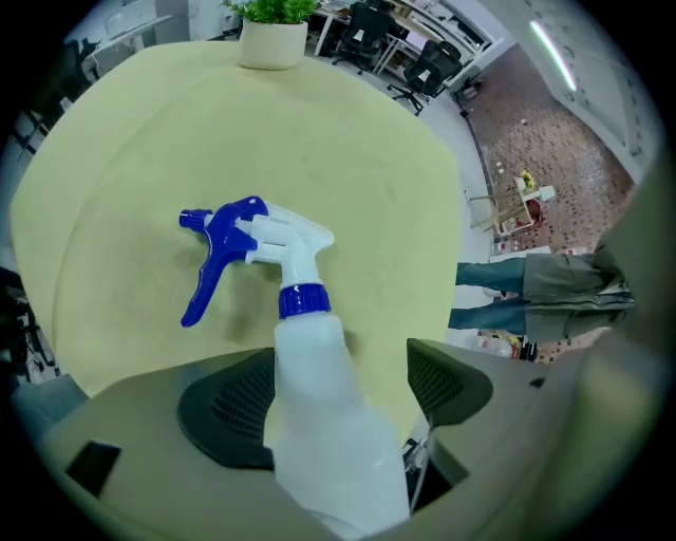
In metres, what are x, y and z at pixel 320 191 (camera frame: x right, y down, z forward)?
(-0.018, -0.066, 0.131)

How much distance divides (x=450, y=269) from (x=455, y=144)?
333.4 centimetres

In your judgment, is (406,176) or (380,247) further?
(406,176)

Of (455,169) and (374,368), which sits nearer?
(374,368)

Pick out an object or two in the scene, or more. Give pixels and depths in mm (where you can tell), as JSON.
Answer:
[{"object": "white spray bottle", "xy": [316, 391]}, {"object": "yellow-covered table", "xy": [348, 138], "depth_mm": 151}]

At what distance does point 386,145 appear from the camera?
0.174 m

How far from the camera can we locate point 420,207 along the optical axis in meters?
0.183

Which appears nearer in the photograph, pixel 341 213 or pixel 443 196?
pixel 341 213

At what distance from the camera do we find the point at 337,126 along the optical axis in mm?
148

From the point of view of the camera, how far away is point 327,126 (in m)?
0.143

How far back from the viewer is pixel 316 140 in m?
0.135

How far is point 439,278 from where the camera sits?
183 millimetres

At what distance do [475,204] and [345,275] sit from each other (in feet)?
8.838

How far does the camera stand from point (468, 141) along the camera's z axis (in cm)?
240.1

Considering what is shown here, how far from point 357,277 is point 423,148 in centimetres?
25.3

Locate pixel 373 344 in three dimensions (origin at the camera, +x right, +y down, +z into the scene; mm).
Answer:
(30, 72, 137)

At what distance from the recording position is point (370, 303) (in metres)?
0.140

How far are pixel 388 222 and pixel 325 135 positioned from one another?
11.5cm
